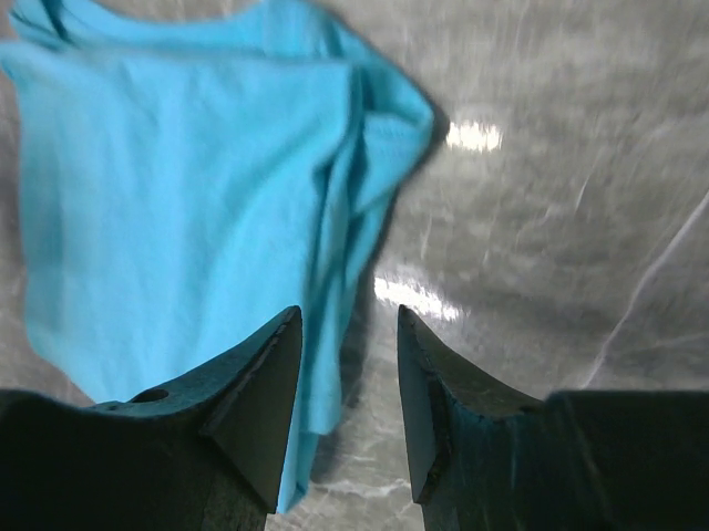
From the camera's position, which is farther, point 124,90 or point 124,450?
point 124,90

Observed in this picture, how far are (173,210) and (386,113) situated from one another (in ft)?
0.370

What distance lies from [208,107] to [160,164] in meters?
0.043

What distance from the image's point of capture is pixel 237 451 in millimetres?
77

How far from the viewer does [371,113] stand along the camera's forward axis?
0.523ft

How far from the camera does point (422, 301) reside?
182mm

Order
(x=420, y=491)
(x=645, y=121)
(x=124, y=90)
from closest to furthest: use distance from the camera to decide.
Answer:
(x=420, y=491), (x=645, y=121), (x=124, y=90)

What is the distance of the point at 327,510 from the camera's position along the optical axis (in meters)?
0.237

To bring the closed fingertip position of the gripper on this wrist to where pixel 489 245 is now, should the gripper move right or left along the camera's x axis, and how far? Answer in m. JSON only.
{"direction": "right", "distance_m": 0.053}

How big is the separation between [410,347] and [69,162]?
9.42 inches

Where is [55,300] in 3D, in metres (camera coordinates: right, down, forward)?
(-0.197, 0.024, 0.275)

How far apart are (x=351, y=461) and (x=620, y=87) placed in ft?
0.650

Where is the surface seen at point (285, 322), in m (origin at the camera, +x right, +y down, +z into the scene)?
(-0.022, 0.017, 0.125)

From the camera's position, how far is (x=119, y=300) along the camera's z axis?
0.801 feet

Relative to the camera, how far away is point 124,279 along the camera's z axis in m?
0.238

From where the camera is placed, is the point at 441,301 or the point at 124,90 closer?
the point at 441,301

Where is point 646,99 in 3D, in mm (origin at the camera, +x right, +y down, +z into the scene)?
(86, -50, 131)

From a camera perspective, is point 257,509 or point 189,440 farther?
point 257,509

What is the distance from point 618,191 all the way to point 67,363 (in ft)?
1.051

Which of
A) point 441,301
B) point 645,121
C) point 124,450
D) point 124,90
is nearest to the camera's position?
point 124,450

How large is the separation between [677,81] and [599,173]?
0.032 metres

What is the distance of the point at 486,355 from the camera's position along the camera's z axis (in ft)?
0.571

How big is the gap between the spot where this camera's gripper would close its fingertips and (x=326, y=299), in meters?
0.031

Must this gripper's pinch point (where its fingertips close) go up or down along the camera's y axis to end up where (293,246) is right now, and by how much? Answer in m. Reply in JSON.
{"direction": "up", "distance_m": 0.025}

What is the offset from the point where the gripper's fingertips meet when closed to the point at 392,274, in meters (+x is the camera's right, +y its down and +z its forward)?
(0.018, -0.014, 0.036)

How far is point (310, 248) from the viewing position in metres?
0.168

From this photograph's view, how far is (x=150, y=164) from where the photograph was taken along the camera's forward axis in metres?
0.209
